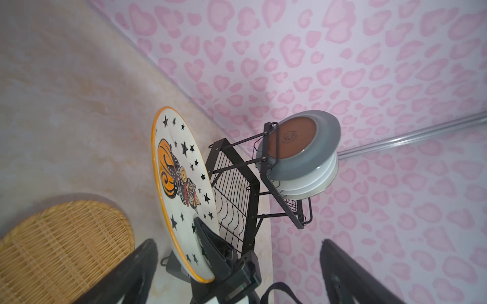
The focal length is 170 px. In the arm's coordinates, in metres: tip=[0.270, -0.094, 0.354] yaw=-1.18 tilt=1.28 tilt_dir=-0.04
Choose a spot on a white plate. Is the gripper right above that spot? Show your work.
White plate: pixel (185, 192)
Going straight down, the gripper lands at: (50, 265)
Error right in the picture ≈ 0.058 m
Error up in the picture ≈ 0.078 m
Picture right, in the arm's axes = (cos(yaw), sin(yaw)) = (cos(-1.18), sin(-1.18)) = (0.381, -0.925)
Picture up, in the arm's axes = (-sin(yaw), cos(yaw)) = (0.925, 0.381)
Move = error right × picture right + error up × picture up = 0.058 × (0.381, -0.925) + 0.078 × (0.925, 0.381) = (0.094, -0.024) m
Target = tip + move = (0.270, -0.094) + (0.094, -0.024) = (0.364, -0.118) m
Distance to move = √(0.094² + (-0.024)²) = 0.097 m
Lined up (within 0.02 m)? 0.097 ≥ 0.02, so no
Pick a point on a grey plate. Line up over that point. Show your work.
Grey plate: pixel (293, 167)
Going straight down, the gripper lands at: (50, 265)
Error right in the picture ≈ 0.255 m
Error up in the picture ≈ 0.171 m
Picture right, in the arm's axes = (cos(yaw), sin(yaw)) = (cos(-1.18), sin(-1.18)) = (0.381, -0.925)
Picture up, in the arm's axes = (-sin(yaw), cos(yaw)) = (0.925, 0.381)
Move = error right × picture right + error up × picture up = 0.255 × (0.381, -0.925) + 0.171 × (0.925, 0.381) = (0.255, -0.171) m
Target = tip + move = (0.270, -0.094) + (0.255, -0.171) = (0.525, -0.265) m
Distance to move = √(0.255² + (-0.171)²) = 0.307 m
Lined up before the move (within 0.02 m)? 0.307 ≥ 0.02, so no
